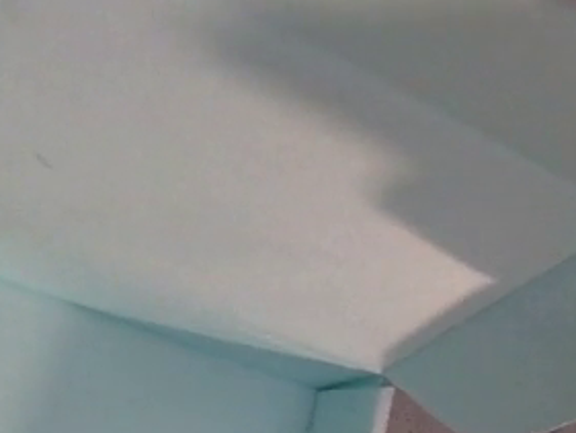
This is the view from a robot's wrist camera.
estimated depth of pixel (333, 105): 0.162 metres
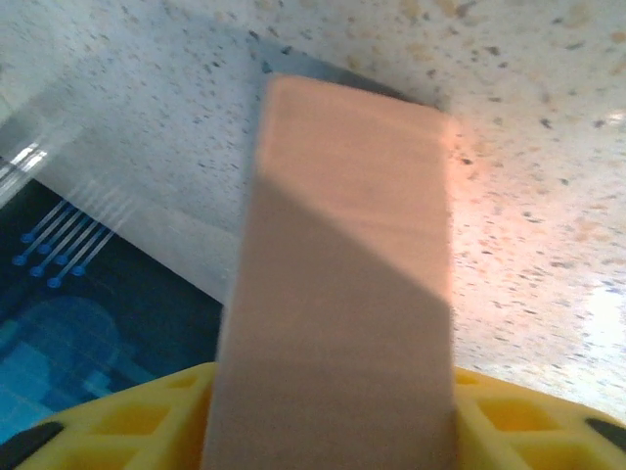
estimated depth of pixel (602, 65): 0.063 metres
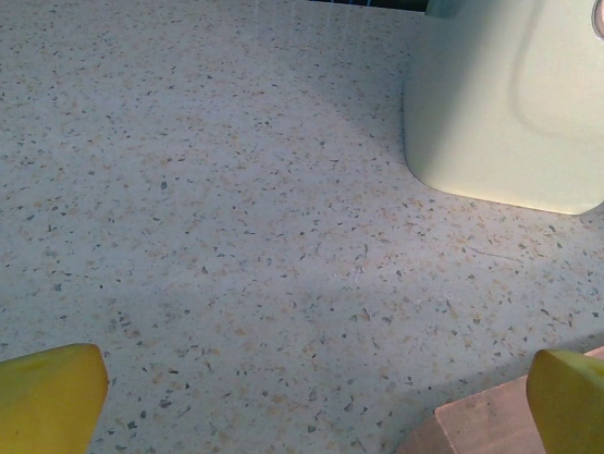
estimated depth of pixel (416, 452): 0.152 metres
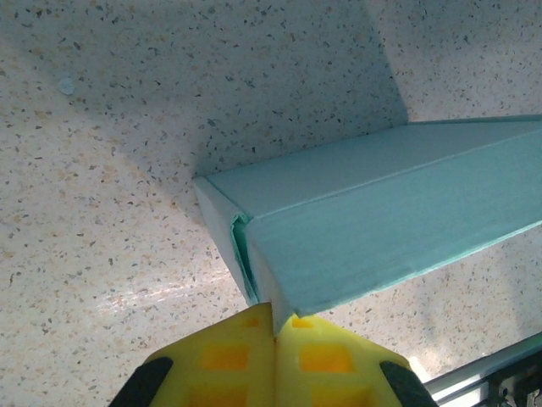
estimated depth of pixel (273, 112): 0.197 metres
